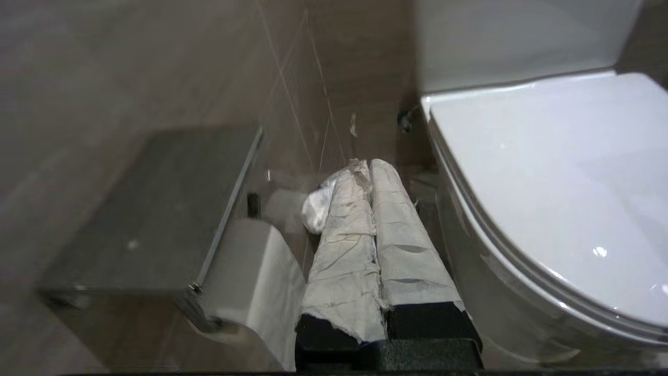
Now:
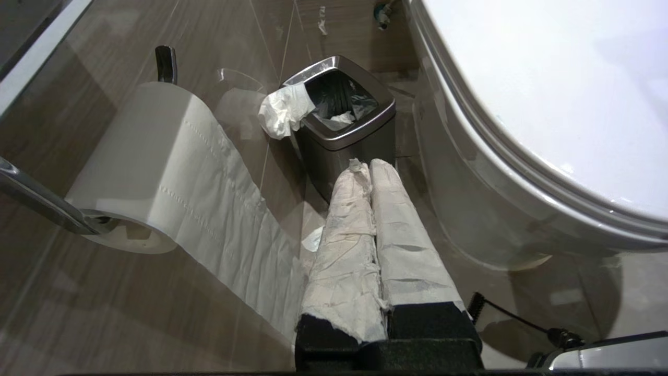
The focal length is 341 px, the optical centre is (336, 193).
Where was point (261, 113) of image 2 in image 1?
[303, 212]
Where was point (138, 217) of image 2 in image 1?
[240, 321]
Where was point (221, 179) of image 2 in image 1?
[287, 286]
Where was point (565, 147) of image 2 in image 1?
[564, 255]
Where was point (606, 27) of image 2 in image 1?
[592, 150]
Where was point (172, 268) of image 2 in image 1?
[235, 355]
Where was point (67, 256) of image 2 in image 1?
[175, 345]
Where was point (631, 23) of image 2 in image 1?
[612, 147]
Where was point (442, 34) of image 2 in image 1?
[455, 153]
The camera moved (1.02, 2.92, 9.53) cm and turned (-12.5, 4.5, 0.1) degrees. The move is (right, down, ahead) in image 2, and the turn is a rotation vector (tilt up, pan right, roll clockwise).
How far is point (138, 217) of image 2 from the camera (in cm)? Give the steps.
Match in image 1: (240, 321)
Lens distortion: small
With the camera's turn undone = (240, 321) rotated by (12.5, -4.5, -0.1) degrees = (217, 244)
Shift in x = 217 - 138 = 79 px
Pixels from centre = 217 - 336 = -119 px
Depth = (focal length * move right - pixels from centre * move ahead) / shift = (341 * 1.02 - (-119) * 9.53) / 79 = (347.82 - (-1134.07)) / 79 = 1481.89 / 79 = 18.8 cm
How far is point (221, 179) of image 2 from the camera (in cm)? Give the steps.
Match in image 1: (287, 286)
Lens distortion: small
With the camera's turn undone = (287, 286) rotated by (12.5, -4.5, -0.1) degrees = (261, 210)
Shift in x = 261 - 221 = 40 px
Pixels from centre = 261 - 336 = -75 px
Depth = (focal length * move right - pixels from centre * move ahead) / shift = (341 * 1.02 - (-75) * 9.53) / 40 = (347.82 - (-714.75)) / 40 = 1062.57 / 40 = 26.6 cm
